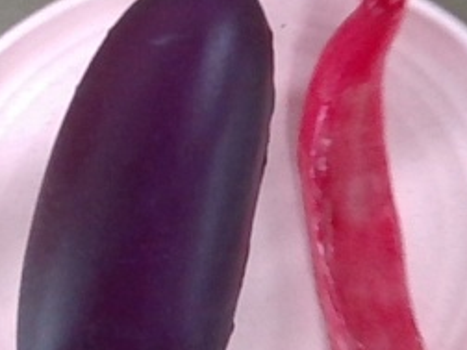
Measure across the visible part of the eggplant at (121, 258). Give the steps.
Physical span ≈ 3.8 cm
Edges: (27, 241), (241, 281)
Span in the image = sqrt((241 - 27)^2 + (281 - 241)^2) = 218 px
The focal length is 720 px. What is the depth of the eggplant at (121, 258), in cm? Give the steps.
Depth = focal length * physical span / span in the image = 720 * 3.8 / 218 = 12.6 cm
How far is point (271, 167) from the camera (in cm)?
21.4
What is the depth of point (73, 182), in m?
0.120
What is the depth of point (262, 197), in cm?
21.6
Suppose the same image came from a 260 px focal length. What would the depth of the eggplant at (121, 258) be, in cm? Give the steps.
Depth = focal length * physical span / span in the image = 260 * 3.8 / 218 = 4.5 cm
